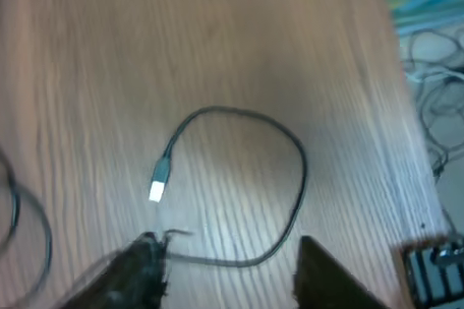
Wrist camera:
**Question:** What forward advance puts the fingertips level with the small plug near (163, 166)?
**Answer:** 23.3 centimeters

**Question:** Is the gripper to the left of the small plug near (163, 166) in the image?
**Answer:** no

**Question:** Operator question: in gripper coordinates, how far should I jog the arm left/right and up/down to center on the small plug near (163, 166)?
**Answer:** left 7.7 centimeters and down 10.9 centimeters

